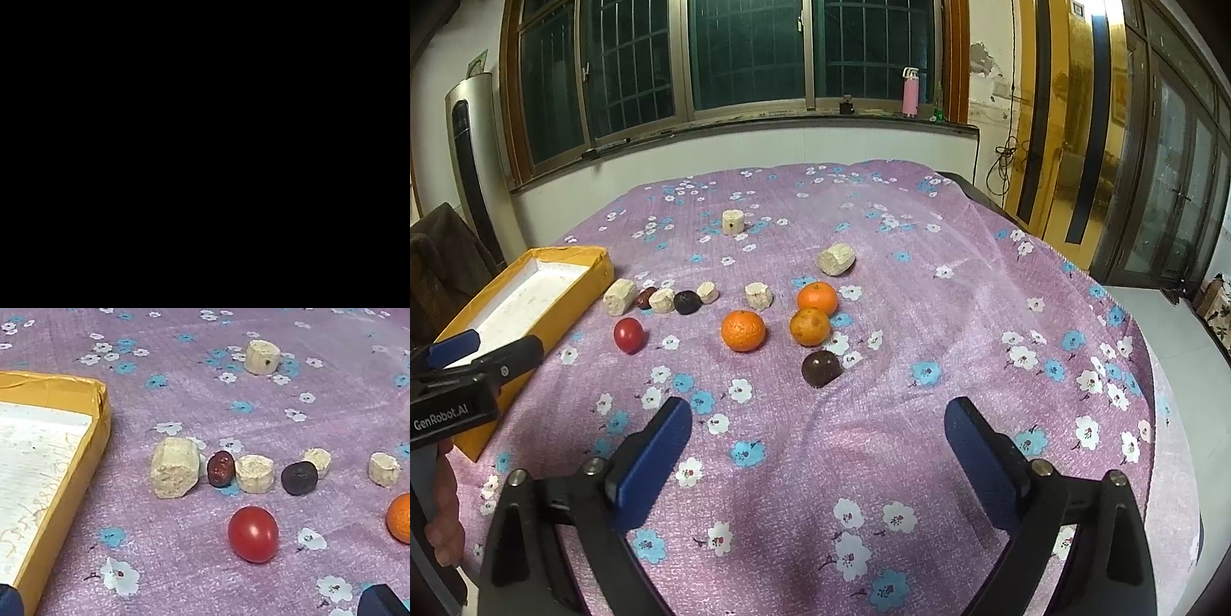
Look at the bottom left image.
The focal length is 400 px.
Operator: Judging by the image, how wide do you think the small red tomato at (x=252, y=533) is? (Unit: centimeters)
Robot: 2.8
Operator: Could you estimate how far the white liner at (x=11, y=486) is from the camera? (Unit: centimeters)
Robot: 26.1
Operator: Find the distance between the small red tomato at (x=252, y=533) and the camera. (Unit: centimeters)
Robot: 21.2
